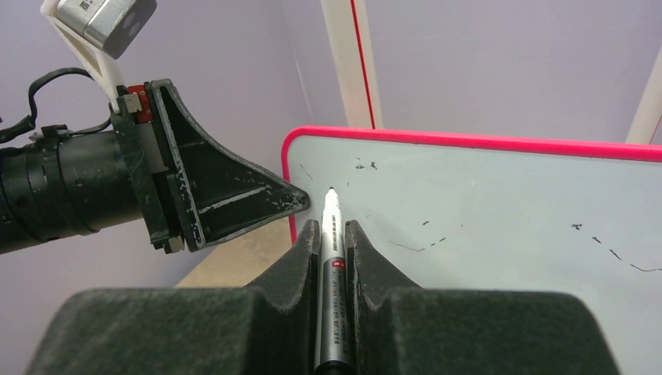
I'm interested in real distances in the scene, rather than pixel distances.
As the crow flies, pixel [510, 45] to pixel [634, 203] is 409 millimetres.
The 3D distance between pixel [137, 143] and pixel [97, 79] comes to 37 millimetres.
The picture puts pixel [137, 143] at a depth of 179 millimetres.
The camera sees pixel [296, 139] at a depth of 245 millimetres.
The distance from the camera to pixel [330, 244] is 126 millimetres.
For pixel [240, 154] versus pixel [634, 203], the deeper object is pixel [240, 154].
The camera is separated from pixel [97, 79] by 174 millimetres.
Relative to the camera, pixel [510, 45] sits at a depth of 480 millimetres.
